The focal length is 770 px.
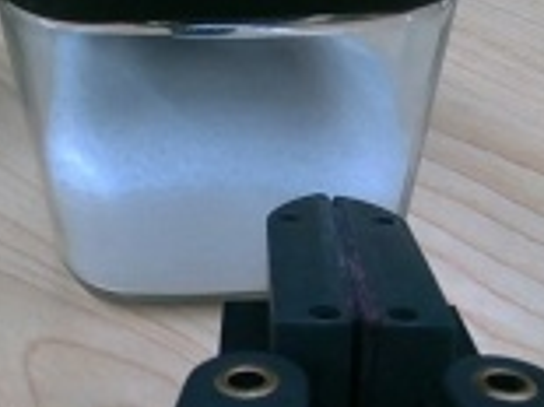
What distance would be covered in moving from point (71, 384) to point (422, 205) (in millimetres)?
88

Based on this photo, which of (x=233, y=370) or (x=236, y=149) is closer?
(x=233, y=370)

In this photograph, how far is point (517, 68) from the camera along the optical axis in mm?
219

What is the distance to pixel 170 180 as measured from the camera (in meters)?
0.134

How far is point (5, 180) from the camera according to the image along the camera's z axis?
17.9 cm

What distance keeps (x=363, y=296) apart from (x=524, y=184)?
0.113 metres

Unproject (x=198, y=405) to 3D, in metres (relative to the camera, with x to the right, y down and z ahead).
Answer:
(-0.007, 0.018, 0.069)

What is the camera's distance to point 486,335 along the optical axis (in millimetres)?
152

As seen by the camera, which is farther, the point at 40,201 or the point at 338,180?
the point at 40,201

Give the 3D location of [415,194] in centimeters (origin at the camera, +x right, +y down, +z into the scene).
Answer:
(3.4, -0.2, 18.0)

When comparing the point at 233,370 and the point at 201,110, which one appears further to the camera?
the point at 201,110

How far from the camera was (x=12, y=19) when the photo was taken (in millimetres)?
118

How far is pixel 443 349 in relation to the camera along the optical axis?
77 millimetres

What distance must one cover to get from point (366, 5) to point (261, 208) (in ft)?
0.144

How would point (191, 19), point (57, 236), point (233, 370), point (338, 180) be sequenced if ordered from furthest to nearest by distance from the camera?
point (57, 236), point (338, 180), point (191, 19), point (233, 370)

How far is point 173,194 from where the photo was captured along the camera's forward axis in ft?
0.446

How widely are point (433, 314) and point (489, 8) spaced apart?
185 millimetres

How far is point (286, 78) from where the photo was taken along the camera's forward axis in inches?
4.85

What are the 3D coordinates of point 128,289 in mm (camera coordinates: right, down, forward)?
(-29, 17, 153)

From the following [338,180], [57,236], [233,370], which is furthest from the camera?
[57,236]

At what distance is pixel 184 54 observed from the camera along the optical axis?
4.66 inches
